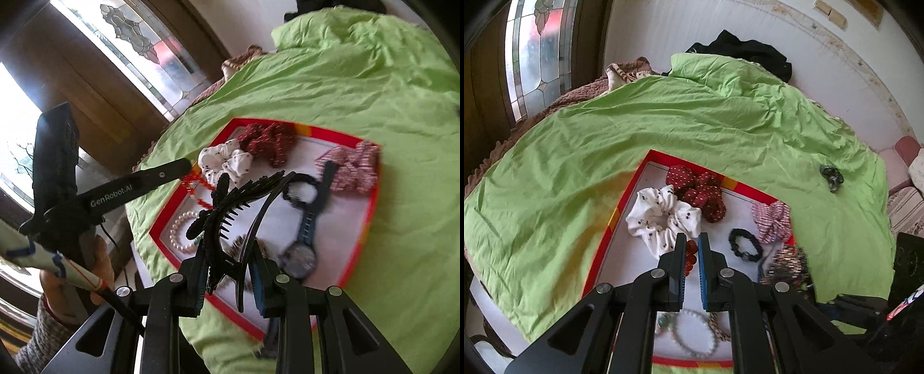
1. Which of these two is further from the camera: the rumpled green bedsheet @ <723, 121>, the red-rimmed tray @ <625, 201>?
the rumpled green bedsheet
2. The surface at <810, 100> vs the surface at <828, 197>: is the first one farther from the camera?
yes
3. Tell me how far it is between the red-rimmed tray @ <625, 201> and the rumpled green bedsheet @ <723, 121>. A rough figure will do.
about 353 mm
4. quick q: the surface at <600, 116> farther from cam than the surface at <643, 76>?
no
5. What's the depth to the surface at <793, 241>? A rough figure will do.
about 250 mm
6. Need the closer of the surface at <749, 298> and the surface at <808, 106> to the camera.
the surface at <749, 298>
7. Let me check the distance from the surface at <810, 100> to the surface at <808, 106>. A rough figure will do.
about 60 mm
